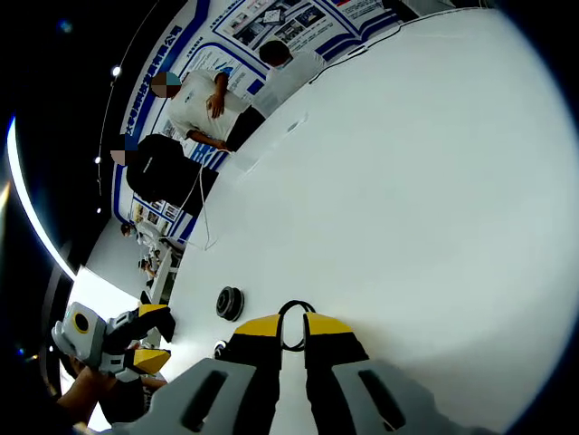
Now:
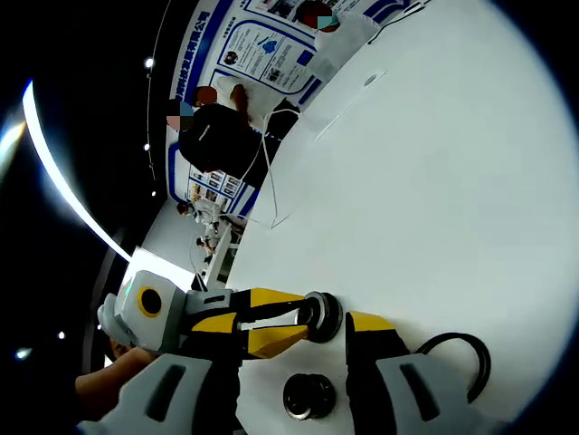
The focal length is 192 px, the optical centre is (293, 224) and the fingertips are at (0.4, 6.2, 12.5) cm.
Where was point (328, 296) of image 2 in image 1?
[236, 291]
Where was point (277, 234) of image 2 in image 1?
[210, 254]
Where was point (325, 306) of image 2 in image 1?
[231, 297]
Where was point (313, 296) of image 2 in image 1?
[226, 289]
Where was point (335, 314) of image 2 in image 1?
[238, 302]
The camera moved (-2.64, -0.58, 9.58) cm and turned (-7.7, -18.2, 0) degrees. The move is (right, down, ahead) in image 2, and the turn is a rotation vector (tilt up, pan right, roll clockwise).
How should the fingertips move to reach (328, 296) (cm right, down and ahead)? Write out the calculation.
Match in image 1: (236, 291)
Lens distortion: small
With the camera's turn undone = (236, 291) rotated by (7.7, 18.2, 0) degrees = (300, 261)
Disparity in y = 261 − 296 = -35 px
Pixels from centre = 261 − 224 = 37 px
Depth = (focal length × move down − pixels from centre × move ahead) / disparity = (192 × (-0.58) − 37 × 9.58) / (-35) = (-111.36 − 354.46) / (-35) = -465.82 / (-35) = 13.3 cm
Right of the camera ≈ 2.6 cm
Down from the camera ≈ 5.3 cm
Offset = (right, down, depth) − fingertips = (2.6, 5.3, 13.3) − (0.4, 6.2, 12.5) = (2.2, -0.9, 0.8) cm
Is that point where the fingertips would close? maybe
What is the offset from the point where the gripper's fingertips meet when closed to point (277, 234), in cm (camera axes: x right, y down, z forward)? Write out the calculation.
Match in image 1: (210, 254)
Lens distortion: small
With the camera's turn undone = (210, 254) rotated by (7.7, 18.2, 0) degrees = (276, 226)
Disparity in y = 226 − 234 = -8 px, too small to triangulate
Depth by eye ≈ 37.7 cm
Right of the camera = (x − centre x) × depth / focal length = (277 − 293) × 37.7 / 192 = -3.1 cm
Down from the camera = (y − centre y) × depth / focal length = (234 − 224) × 37.7 / 192 = 2.0 cm
Offset = (right, down, depth) − fingertips = (-3.1, 2.0, 37.7) − (0.4, 6.2, 12.5) = (-3.5, -4.2, 25.2) cm
Is that point where the fingertips would close? no
